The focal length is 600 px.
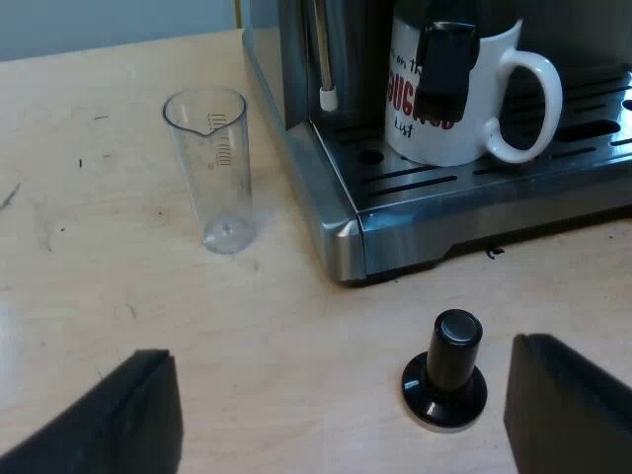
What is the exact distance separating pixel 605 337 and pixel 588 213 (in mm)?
96

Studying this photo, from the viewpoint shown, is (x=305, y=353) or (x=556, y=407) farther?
(x=305, y=353)

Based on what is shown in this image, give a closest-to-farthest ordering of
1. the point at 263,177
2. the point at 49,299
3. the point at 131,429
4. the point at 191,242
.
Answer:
the point at 131,429 < the point at 49,299 < the point at 191,242 < the point at 263,177

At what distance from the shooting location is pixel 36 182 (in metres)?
0.497

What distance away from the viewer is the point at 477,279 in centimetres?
42.4

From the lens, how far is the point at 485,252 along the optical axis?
44.3 cm

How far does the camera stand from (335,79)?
0.433m

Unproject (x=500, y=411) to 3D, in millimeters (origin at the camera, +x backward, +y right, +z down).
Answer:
(-353, 103, 93)

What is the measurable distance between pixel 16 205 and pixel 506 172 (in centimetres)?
37.5

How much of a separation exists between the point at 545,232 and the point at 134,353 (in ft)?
1.010

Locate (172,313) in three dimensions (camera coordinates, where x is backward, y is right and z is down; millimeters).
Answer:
(-403, -102, 41)

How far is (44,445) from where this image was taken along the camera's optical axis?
0.268 ft

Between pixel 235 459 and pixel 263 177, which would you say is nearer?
pixel 235 459

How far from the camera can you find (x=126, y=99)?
0.584m

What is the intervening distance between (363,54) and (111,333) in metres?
0.258

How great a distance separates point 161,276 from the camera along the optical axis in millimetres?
427

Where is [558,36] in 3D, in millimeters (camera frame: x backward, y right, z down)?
(-475, 184, -170)

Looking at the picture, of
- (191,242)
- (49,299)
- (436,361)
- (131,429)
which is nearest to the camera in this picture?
(131,429)

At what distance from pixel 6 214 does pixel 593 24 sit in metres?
0.486

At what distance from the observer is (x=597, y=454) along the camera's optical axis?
86mm

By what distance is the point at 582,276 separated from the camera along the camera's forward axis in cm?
42.7

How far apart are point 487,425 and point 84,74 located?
0.515 m

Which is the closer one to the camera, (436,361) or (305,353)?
(436,361)
